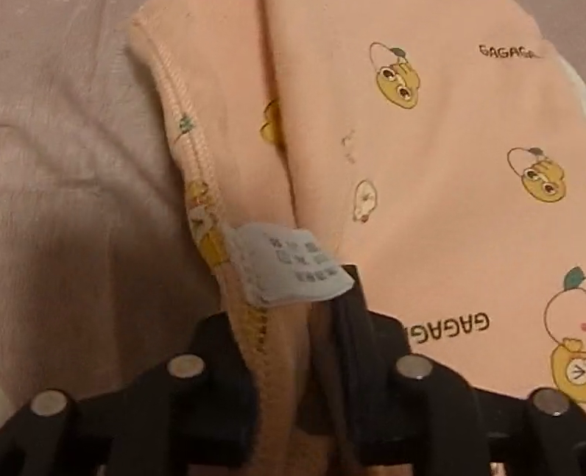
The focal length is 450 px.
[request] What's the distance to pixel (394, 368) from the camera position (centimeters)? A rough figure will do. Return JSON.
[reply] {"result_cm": 8}
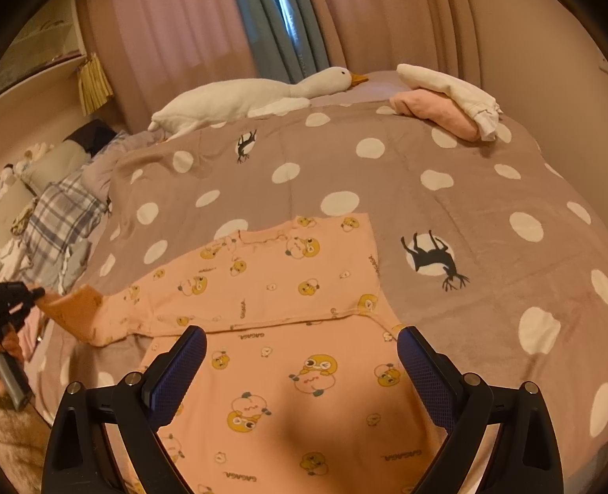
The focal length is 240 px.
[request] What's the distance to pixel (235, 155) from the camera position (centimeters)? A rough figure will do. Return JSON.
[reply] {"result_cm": 61}
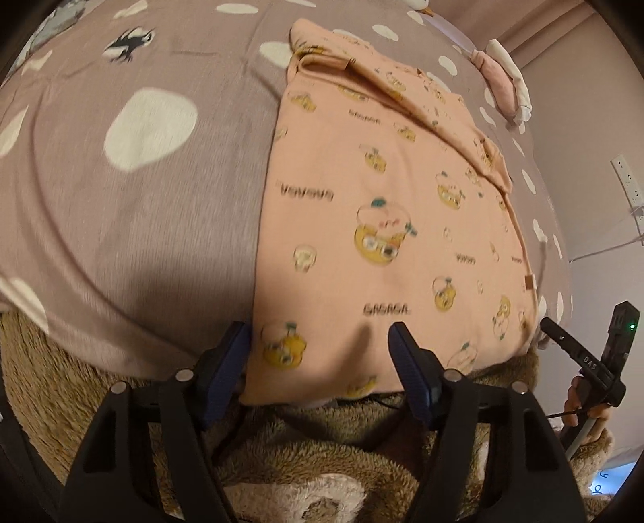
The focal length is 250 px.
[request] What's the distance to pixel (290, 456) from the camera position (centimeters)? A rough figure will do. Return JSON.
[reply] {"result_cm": 13}
